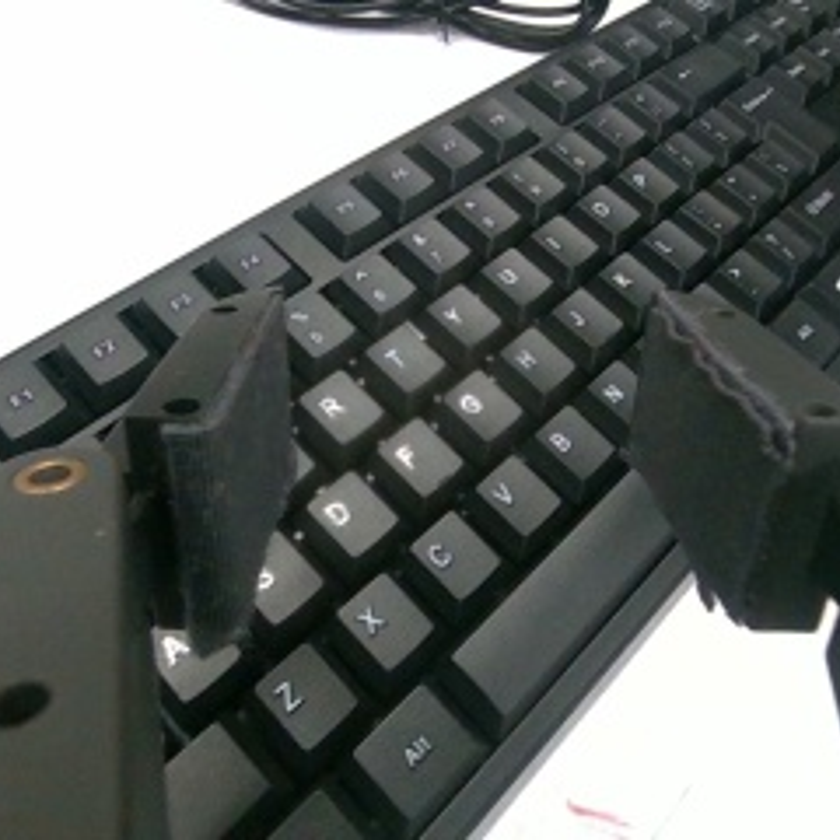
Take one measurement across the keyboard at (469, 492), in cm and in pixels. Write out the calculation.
Actual span ≈ 13.3 cm
Edges: (301, 189), (583, 697)
Span in the image = √((583 − 301)² + (697 − 189)²) = 581 px
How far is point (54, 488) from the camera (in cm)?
7.6
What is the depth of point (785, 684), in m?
0.163
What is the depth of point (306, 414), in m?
0.156
